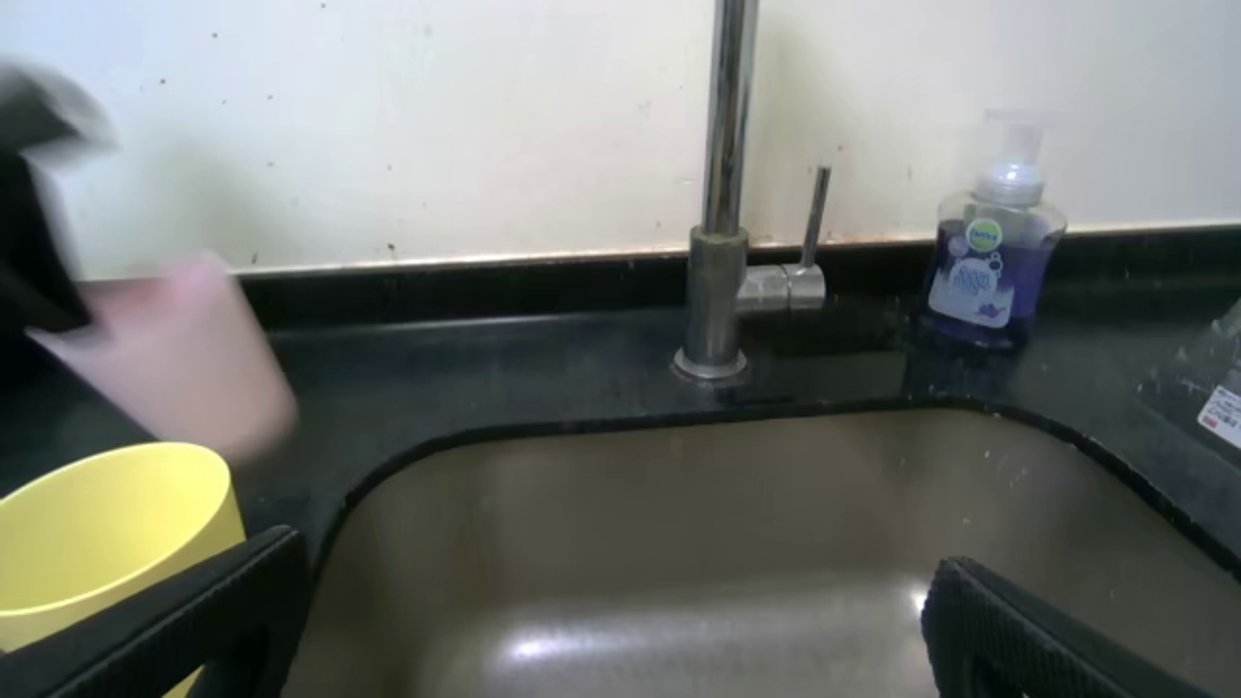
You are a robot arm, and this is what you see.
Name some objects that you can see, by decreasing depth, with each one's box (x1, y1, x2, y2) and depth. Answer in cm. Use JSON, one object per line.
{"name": "metal sink", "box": [285, 409, 1241, 698], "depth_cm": 45.6}
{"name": "purple soap bottle", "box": [921, 122, 1066, 349], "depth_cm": 44.7}
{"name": "metal faucet", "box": [673, 0, 830, 382], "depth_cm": 41.0}
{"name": "yellow cup", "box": [0, 444, 244, 651], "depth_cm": 22.8}

